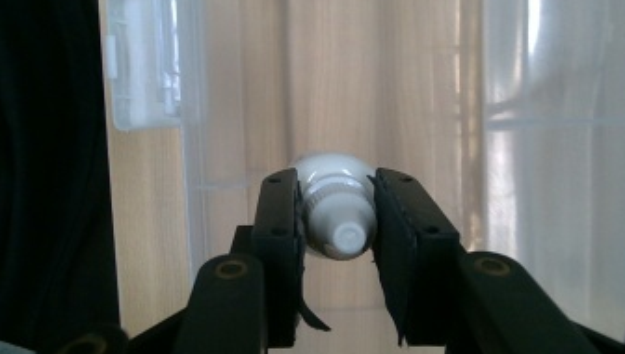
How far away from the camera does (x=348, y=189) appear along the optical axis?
0.094m

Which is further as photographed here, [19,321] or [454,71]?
[19,321]

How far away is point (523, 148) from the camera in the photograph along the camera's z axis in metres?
0.256

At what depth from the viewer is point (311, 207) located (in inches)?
3.62

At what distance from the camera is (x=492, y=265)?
0.069m

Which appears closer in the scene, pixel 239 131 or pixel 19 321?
pixel 239 131

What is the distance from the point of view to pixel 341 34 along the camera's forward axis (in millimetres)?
249

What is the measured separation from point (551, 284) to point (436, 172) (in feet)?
0.346

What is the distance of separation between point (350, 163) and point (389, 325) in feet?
0.642

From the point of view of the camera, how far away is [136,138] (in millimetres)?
255

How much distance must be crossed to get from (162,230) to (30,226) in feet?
0.340

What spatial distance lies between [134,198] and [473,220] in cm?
21.8

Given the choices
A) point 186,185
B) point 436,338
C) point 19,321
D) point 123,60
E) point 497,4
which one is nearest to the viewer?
point 436,338

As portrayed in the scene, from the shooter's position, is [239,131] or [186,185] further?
[239,131]

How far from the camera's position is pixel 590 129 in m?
0.255

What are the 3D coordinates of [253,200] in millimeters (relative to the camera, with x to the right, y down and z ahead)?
(-38, 15, 259)

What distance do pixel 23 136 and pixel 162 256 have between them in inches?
4.83

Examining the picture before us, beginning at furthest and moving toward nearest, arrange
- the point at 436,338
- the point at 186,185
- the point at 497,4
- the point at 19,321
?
1. the point at 19,321
2. the point at 497,4
3. the point at 186,185
4. the point at 436,338

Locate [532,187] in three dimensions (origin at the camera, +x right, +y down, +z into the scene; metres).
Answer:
(0.140, 0.006, 0.259)

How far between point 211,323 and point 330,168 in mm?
53

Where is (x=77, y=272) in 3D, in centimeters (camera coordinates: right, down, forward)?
(-18.8, 7.6, 31.7)

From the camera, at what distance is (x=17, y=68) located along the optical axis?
0.849ft

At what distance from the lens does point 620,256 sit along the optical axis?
0.863 ft
